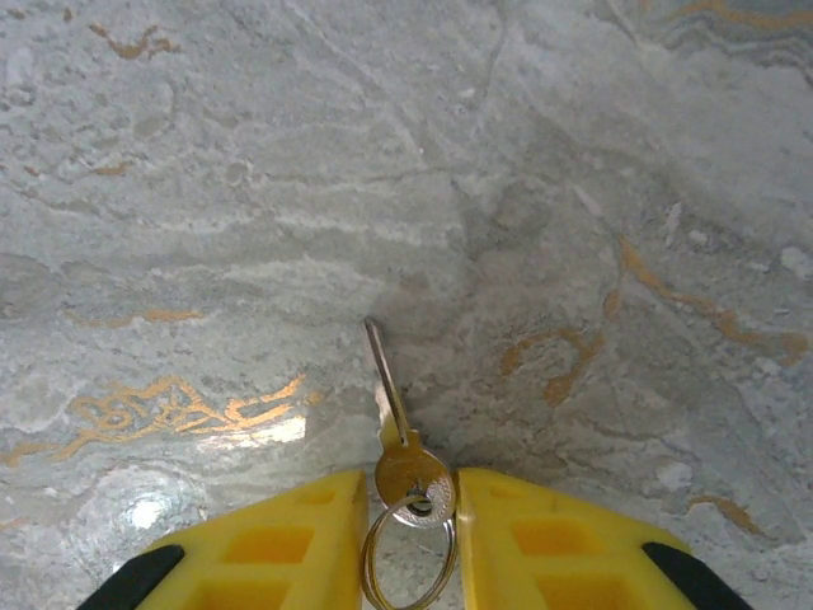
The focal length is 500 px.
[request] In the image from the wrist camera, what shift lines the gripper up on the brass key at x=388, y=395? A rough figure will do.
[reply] 0 cm to the left, 2 cm up
